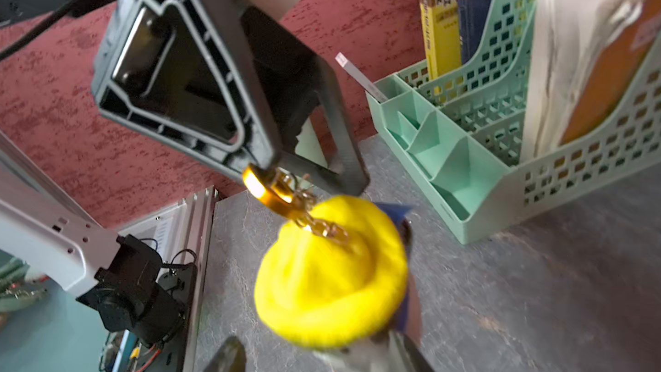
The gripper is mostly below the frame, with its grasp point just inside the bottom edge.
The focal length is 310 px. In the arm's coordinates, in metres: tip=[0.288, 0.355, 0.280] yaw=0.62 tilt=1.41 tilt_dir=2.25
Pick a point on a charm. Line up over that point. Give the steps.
Charm: at (329, 280)
Going straight down, the gripper lands at: (313, 353)
Offset right in the image ≈ 0.009 m
Offset up in the image ≈ 0.017 m
Image right, in the arm's axes = (cos(yaw), sin(yaw)) = (cos(0.62), sin(0.62)) = (0.814, 0.581)
Image up, in the arm's axes = (-sin(yaw), cos(yaw)) = (-0.581, 0.814)
Move = offset right · image right + offset up · image up = 0.009 · (0.814, 0.581) + 0.017 · (-0.581, 0.814) = (-0.003, 0.019) m
Target = tip + move = (0.288, 0.355) + (-0.003, 0.019) = (0.285, 0.374) m
Distance to move = √((-0.003)² + 0.019²) = 0.019 m
Lined up already (within 0.02 m)? 0.019 < 0.02, so yes
